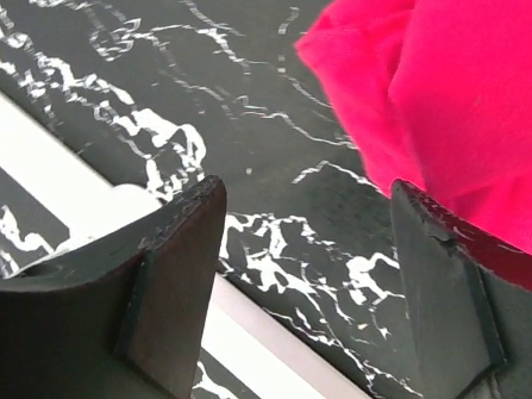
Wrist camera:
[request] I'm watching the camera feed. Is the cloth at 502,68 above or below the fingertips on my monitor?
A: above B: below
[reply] A
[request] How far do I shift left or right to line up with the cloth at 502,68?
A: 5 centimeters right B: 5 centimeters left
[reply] A
